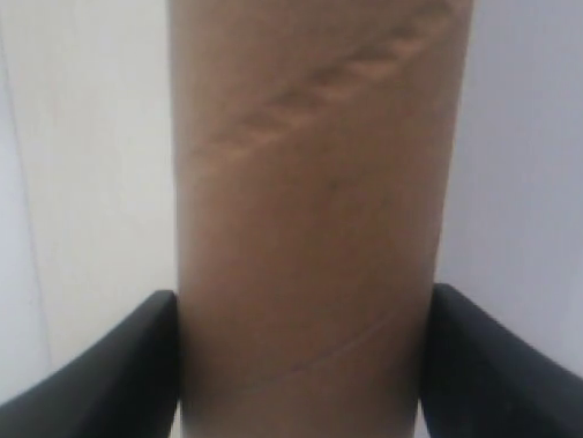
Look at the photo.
The distance between the lens and the surface at 109,168 is 29.8 cm.
The estimated depth of the surface at 322,364 from the camera is 9.5 cm.
Of the pair the surface at 45,282 and the surface at 403,390, the one farther out is the surface at 45,282.
The distance from the surface at 339,130 to the surface at 322,364 is 3.9 cm.
